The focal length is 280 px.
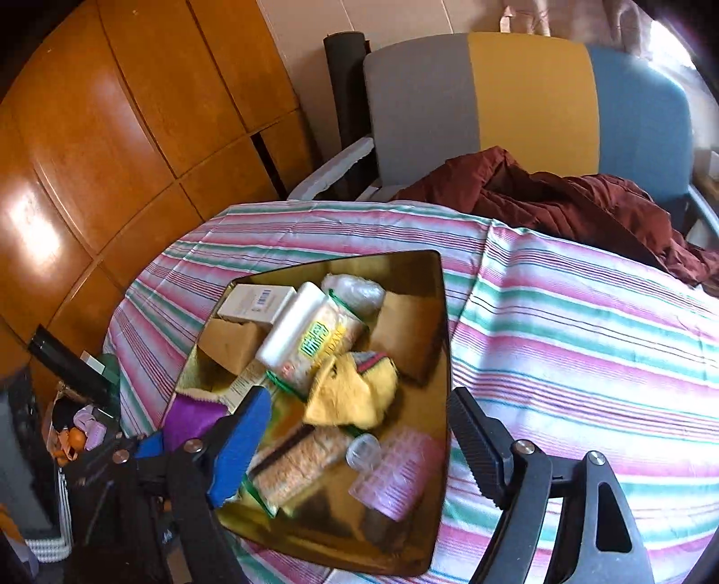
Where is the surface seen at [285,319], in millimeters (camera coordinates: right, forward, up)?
(-69, 257, -5)

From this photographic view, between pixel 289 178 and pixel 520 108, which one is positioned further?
pixel 289 178

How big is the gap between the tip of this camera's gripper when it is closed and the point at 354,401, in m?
0.066

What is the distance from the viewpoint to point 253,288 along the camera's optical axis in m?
0.314

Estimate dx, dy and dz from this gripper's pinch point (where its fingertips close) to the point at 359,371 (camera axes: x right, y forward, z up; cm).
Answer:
(0.0, 7.4, -0.6)

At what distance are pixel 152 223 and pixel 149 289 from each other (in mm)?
297

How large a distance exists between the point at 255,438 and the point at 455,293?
25.2cm

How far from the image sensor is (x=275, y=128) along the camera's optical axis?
100.3 centimetres

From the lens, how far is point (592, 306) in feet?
0.735

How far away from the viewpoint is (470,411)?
0.093 meters

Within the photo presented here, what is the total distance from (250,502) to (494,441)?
0.231 metres

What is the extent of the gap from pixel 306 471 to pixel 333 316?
143mm

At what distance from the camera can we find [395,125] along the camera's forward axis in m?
0.761

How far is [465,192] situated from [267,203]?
459 millimetres

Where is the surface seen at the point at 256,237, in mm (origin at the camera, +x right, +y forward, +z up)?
(-207, 526, 158)

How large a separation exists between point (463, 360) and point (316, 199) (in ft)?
2.068

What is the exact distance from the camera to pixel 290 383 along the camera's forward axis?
0.232 metres

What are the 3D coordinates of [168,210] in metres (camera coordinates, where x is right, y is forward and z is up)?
(-0.655, 0.741, 0.362)

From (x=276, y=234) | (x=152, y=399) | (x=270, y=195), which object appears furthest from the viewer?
(x=270, y=195)

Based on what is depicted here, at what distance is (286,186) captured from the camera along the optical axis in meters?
1.148

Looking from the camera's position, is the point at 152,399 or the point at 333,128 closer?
the point at 152,399

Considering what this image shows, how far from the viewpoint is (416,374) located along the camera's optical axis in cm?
22.9

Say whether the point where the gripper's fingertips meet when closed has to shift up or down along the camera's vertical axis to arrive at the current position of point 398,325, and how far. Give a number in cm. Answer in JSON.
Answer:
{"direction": "up", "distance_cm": 2.8}

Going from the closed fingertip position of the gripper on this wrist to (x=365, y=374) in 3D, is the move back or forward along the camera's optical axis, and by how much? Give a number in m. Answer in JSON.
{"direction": "forward", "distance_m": 0.072}

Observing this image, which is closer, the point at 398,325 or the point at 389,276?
the point at 398,325

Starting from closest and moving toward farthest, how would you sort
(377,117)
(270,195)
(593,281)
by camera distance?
(593,281), (377,117), (270,195)

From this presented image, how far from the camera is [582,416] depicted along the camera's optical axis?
166 mm
